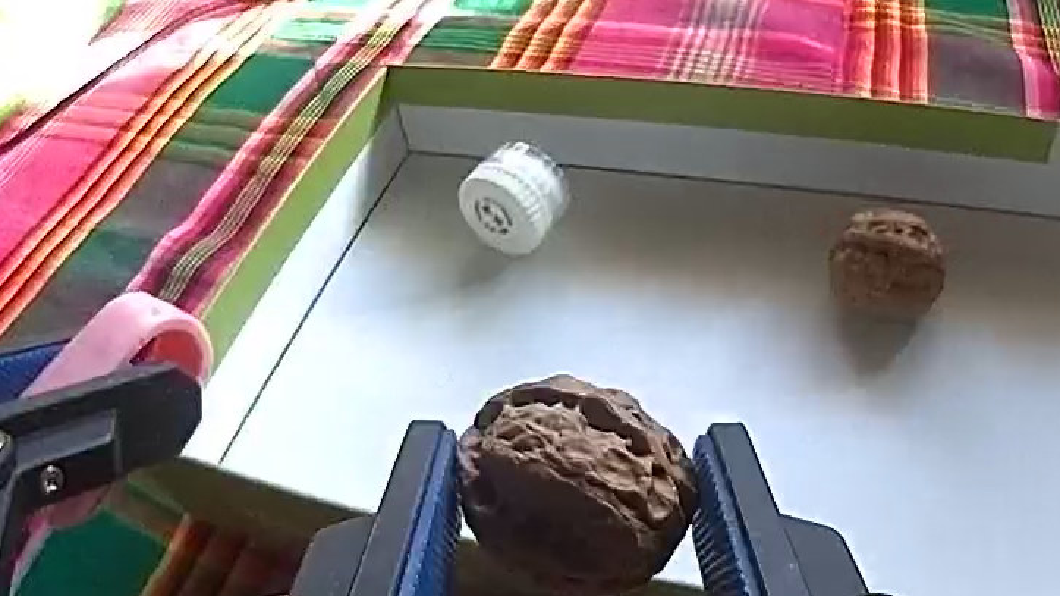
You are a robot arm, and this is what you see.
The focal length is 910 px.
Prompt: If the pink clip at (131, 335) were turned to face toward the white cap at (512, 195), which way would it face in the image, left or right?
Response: Right.

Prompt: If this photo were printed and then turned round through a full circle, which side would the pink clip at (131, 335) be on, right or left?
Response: Left.

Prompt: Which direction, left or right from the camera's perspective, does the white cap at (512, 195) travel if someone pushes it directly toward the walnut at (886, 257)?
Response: Right.

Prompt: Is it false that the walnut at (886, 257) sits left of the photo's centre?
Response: Yes.

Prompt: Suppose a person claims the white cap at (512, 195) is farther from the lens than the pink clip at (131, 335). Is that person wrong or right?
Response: Right.

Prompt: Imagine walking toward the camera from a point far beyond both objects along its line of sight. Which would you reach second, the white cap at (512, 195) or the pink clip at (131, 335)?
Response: The pink clip.

